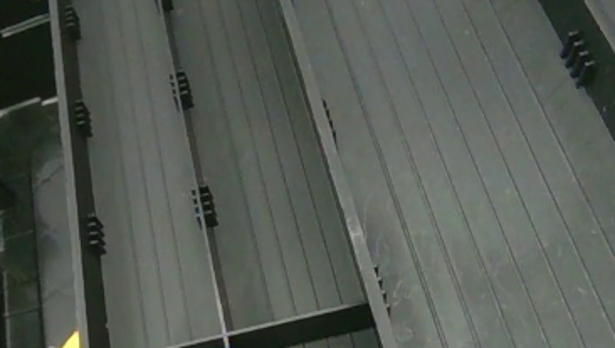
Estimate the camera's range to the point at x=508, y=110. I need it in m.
Approximately 0.279 metres.
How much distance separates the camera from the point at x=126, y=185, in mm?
Approximately 337 millimetres.
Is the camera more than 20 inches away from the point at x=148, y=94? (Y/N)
N.
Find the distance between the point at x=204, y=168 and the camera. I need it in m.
Approximately 0.337 metres.
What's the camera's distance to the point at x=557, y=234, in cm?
Approximately 25.2 centimetres.
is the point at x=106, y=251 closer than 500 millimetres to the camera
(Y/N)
Y.
